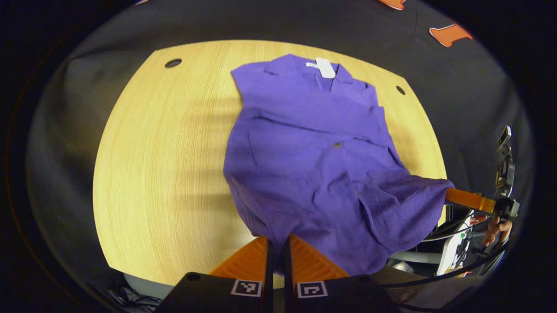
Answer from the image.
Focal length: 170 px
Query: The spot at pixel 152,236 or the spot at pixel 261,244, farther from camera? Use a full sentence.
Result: When the spot at pixel 152,236 and the spot at pixel 261,244 are compared by camera distance, the farther is the spot at pixel 152,236.
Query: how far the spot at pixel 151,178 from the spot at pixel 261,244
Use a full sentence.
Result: The 3D distance between the spot at pixel 151,178 and the spot at pixel 261,244 comes to 31.4 centimeters.
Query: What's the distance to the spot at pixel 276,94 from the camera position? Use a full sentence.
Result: The range from the camera to the spot at pixel 276,94 is 39.3 centimeters.
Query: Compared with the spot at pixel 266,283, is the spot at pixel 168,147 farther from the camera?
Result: yes
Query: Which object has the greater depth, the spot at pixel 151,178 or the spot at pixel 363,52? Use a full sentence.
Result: Of the two, the spot at pixel 151,178 and the spot at pixel 363,52, the farther is the spot at pixel 363,52.
